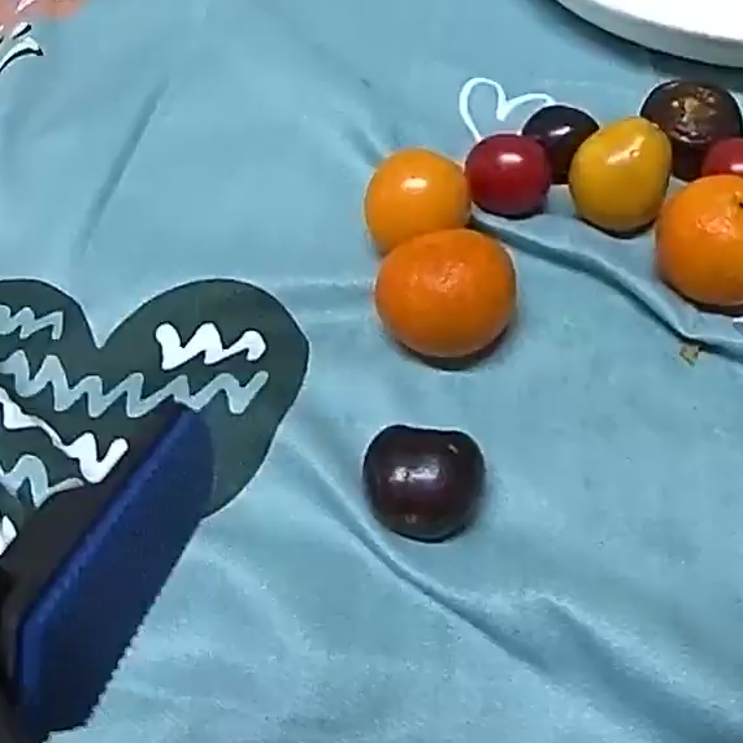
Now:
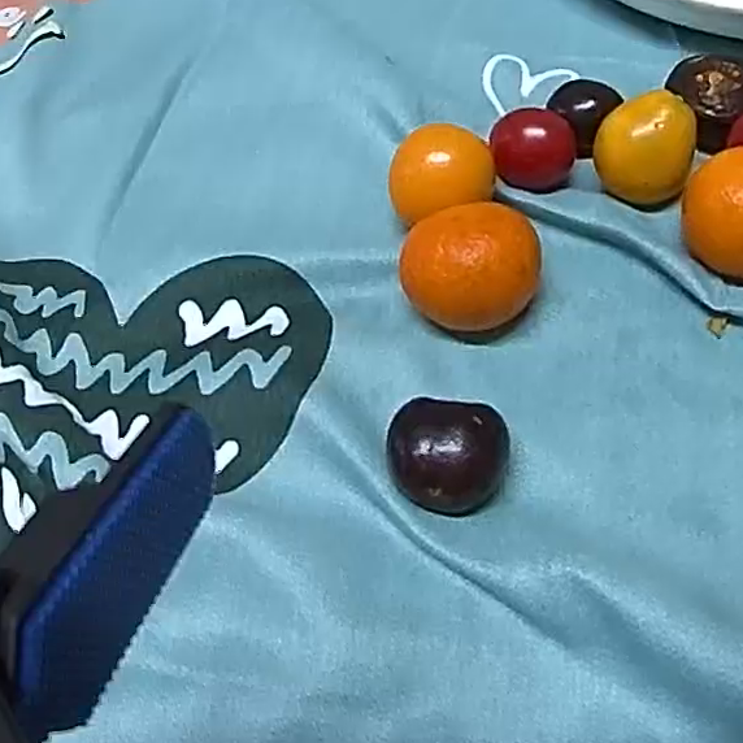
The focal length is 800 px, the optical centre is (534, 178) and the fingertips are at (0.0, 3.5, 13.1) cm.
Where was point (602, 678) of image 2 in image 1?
[575, 701]
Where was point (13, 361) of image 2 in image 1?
out of view
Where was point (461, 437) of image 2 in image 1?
[437, 464]
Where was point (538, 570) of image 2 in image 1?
[512, 596]
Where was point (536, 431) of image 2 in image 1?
[511, 457]
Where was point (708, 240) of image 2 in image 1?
[682, 268]
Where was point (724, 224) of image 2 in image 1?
[697, 251]
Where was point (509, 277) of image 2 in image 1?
[484, 304]
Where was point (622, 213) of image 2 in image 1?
[597, 240]
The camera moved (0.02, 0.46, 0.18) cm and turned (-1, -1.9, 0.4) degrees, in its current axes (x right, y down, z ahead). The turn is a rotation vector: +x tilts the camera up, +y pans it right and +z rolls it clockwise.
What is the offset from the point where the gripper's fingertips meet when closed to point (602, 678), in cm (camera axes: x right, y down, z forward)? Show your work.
Same point in image 1: (575, 701)
Lens distortion: too large to triangulate
Estimated depth ≈ 16.5 cm
Right of the camera ≈ 1.6 cm
Down from the camera ≈ 12.1 cm
From the fingertips = (right, down, depth) − fingertips = (1.6, 12.1, 16.5) − (0.0, 3.5, 13.1) = (1.6, 8.6, 3.4) cm
Would closing now pinch that exact spot? no
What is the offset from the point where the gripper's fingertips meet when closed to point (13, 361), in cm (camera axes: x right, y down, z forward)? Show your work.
Same point in image 1: out of view, so can't triangulate
Estimated depth ≈ 20.8 cm
Right of the camera ≈ -16.4 cm
Down from the camera ≈ 5.8 cm
From the fingertips = (right, down, depth) − fingertips = (-16.4, 5.8, 20.8) − (0.0, 3.5, 13.1) = (-16.4, 2.3, 7.7) cm
Would closing now pinch that exact spot? no
